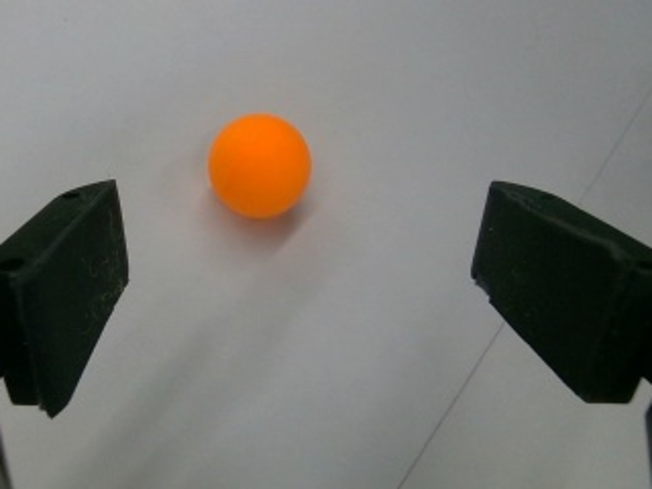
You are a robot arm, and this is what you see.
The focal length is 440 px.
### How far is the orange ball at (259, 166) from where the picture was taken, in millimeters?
around 160 millimeters

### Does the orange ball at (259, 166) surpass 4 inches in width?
no

